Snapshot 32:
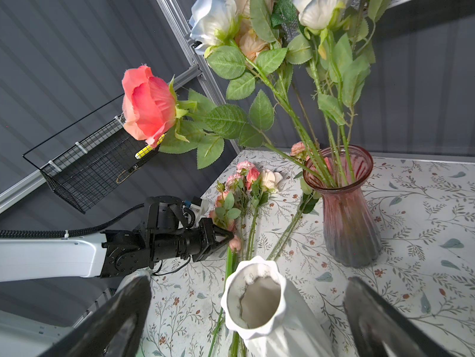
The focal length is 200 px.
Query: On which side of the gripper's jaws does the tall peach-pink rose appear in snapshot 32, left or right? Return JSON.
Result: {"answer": "left"}
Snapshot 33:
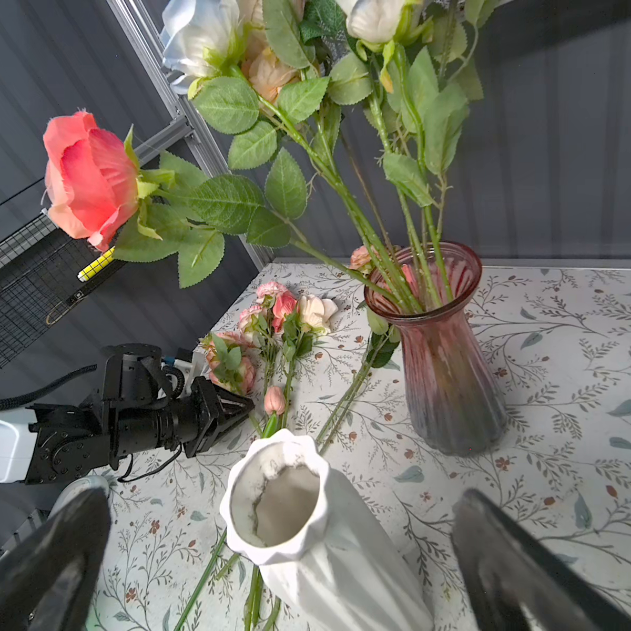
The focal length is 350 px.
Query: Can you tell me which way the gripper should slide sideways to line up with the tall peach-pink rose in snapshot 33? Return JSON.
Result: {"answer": "left"}
